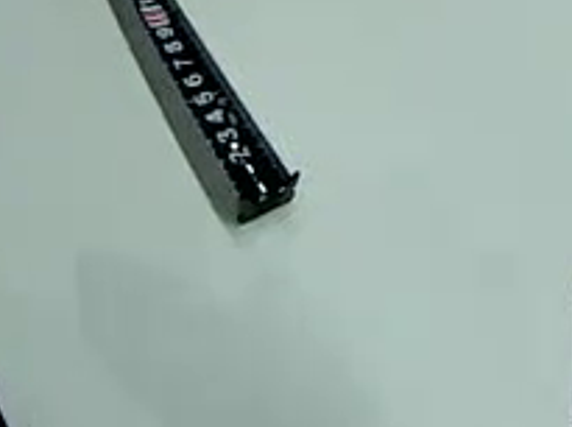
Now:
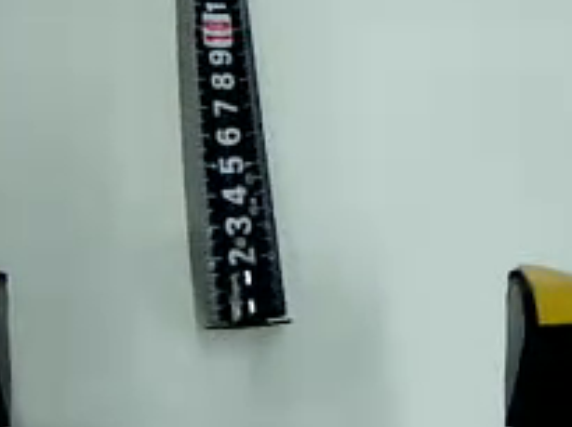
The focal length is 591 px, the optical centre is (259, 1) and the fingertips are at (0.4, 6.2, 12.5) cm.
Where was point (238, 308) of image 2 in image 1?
[254, 191]
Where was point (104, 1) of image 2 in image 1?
[54, 27]
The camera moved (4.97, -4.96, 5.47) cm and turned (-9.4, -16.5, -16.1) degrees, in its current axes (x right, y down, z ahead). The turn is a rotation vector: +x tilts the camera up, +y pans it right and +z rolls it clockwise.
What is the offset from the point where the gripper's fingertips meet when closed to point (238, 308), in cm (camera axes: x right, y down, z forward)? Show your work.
Match in image 1: (254, 191)
Lens distortion: too large to triangulate
Estimated depth ≈ 15.8 cm
Right of the camera ≈ -0.6 cm
Down from the camera ≈ 9.1 cm
From the fingertips = (right, down, depth) - fingertips = (-0.6, 9.1, 15.8) - (0.4, 6.2, 12.5) = (-1.0, 2.9, 3.3) cm
Between the fingers? no
